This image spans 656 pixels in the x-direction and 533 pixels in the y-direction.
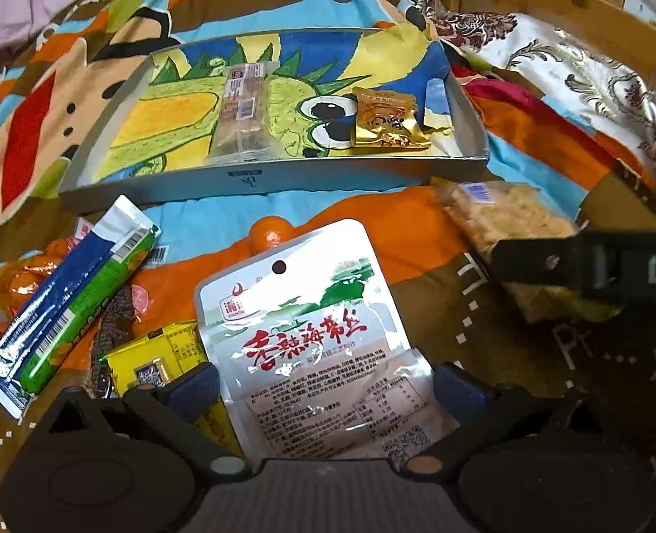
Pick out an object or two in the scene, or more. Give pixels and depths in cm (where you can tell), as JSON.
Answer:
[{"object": "patterned bedspread", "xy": [415, 235], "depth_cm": 18.9}, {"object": "white seaweed snack pouch", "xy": [307, 343], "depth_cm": 14.8}, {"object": "clear-wrapped bar", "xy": [243, 108]}, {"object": "gold candy packet", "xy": [388, 121], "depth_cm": 25.4}, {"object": "shallow grey box", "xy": [279, 185], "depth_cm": 22.8}, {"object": "yellow packet", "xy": [153, 357], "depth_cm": 14.4}]

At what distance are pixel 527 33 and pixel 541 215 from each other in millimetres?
307

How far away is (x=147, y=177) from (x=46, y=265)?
0.102 m

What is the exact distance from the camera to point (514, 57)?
0.929 ft

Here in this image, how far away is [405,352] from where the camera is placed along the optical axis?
0.457 feet

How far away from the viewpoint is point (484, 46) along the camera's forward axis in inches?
13.36

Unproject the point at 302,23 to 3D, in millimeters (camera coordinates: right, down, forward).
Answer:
(-33, -326, 362)

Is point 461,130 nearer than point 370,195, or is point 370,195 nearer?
point 370,195

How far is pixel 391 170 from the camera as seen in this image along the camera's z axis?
21.3 centimetres

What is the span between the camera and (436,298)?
0.165 metres

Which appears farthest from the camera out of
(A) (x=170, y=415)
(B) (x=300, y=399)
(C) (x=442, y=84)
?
(C) (x=442, y=84)

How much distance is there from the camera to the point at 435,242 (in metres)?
0.183

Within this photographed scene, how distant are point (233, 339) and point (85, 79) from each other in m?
0.422

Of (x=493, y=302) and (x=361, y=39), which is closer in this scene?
(x=493, y=302)

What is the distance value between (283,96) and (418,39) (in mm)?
179

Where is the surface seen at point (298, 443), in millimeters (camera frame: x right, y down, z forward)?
(-12, 73, 125)

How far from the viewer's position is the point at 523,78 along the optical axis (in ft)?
0.812

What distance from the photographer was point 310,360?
0.471 feet
